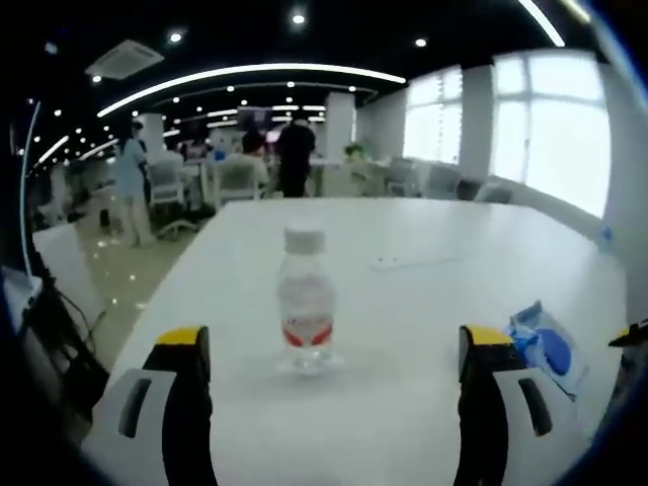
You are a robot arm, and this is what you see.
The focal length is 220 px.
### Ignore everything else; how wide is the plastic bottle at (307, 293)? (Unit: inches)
1.8 in.

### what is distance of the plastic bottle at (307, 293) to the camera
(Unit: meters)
0.162 m.

